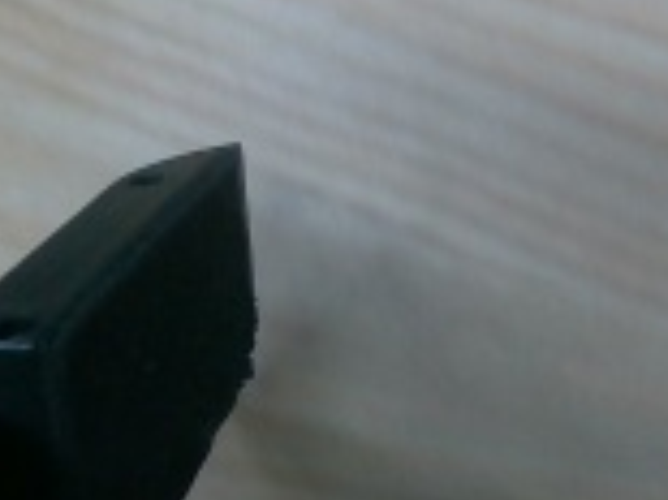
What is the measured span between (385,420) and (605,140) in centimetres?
4.4

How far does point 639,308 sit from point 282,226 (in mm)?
45

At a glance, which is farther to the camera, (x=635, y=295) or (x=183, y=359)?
(x=635, y=295)

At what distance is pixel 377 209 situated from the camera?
118 millimetres

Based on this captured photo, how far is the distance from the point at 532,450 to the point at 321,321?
0.029 m

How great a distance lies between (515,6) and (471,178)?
0.027 meters

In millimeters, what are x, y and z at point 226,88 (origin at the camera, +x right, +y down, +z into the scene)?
(-14, -22, 128)

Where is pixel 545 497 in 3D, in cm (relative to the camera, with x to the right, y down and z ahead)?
(2.3, 2.7, 10.3)

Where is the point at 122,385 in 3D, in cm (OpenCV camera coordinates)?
(-1.5, 1.0, 7.5)

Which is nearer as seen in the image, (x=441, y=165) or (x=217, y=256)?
(x=217, y=256)

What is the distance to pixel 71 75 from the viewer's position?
133mm

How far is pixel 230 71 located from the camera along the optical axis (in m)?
0.129

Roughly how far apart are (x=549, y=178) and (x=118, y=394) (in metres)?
0.062

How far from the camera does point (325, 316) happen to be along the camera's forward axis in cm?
11.5

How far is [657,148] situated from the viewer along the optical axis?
0.113 meters

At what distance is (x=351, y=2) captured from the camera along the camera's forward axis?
0.425 ft

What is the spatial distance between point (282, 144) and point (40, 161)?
1.22 inches

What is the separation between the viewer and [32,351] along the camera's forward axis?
6.6 centimetres

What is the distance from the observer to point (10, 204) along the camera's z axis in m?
0.128

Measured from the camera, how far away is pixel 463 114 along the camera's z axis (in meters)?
0.120

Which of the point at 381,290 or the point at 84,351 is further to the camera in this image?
the point at 381,290
